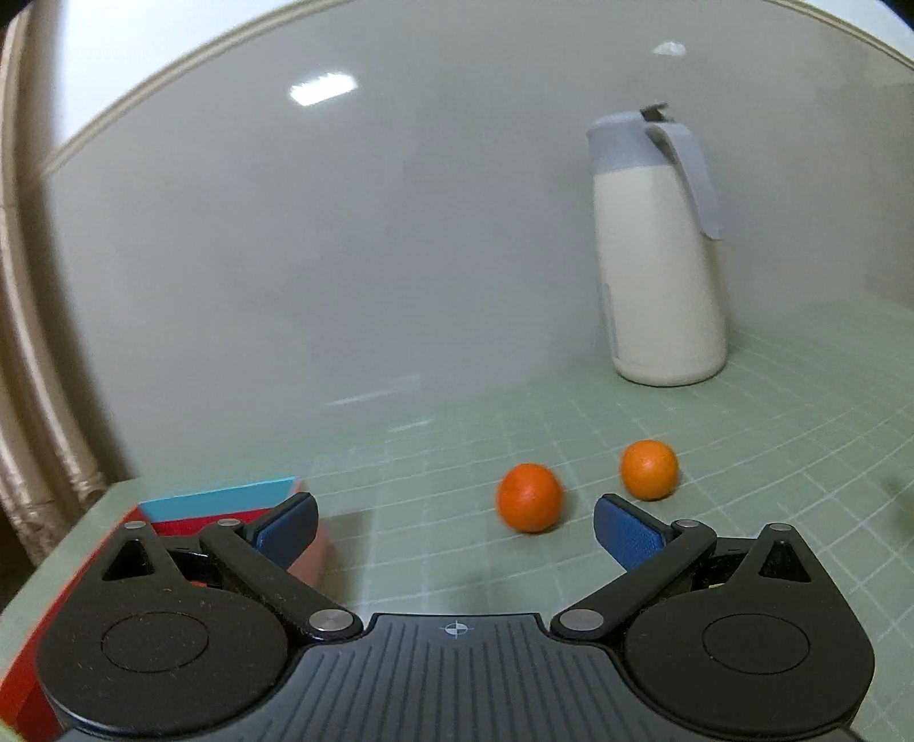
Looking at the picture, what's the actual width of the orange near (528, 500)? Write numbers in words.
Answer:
Four centimetres
